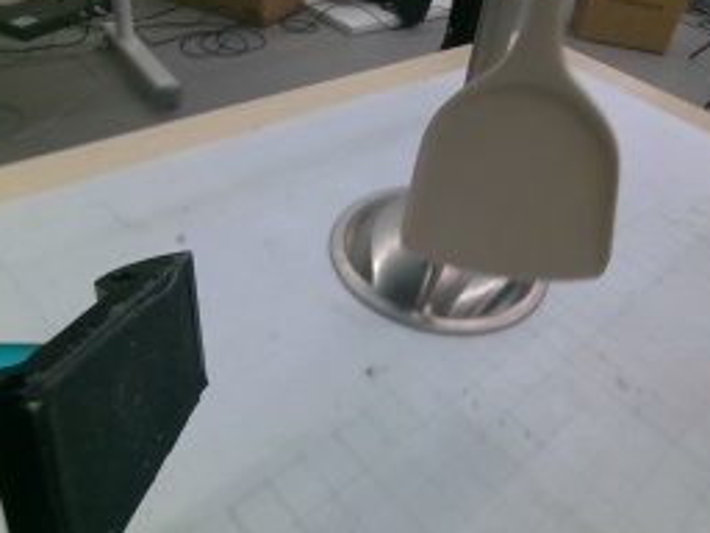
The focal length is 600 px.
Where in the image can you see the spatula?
(514, 179)

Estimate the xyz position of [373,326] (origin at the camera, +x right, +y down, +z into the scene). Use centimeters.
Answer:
(1.1, 3.5, 35.4)

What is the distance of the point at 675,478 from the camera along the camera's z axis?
0.962ft

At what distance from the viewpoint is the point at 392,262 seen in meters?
0.389

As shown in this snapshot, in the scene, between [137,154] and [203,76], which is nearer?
[137,154]

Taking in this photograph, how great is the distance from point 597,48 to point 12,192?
2627 millimetres

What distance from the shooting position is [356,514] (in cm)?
26.9

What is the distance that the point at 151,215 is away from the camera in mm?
411

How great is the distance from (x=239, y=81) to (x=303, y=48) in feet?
1.204

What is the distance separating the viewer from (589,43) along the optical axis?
101.54 inches

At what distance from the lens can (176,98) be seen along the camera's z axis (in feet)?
5.842

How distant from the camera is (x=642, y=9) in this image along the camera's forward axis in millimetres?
2467

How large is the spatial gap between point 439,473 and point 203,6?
2.447 metres

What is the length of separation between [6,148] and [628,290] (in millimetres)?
1606

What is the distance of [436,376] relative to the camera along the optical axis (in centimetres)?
33.0

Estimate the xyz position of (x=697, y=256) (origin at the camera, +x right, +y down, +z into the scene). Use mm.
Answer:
(259, -7, 433)

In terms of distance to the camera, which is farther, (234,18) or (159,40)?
(234,18)

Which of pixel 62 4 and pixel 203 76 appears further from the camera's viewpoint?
pixel 62 4
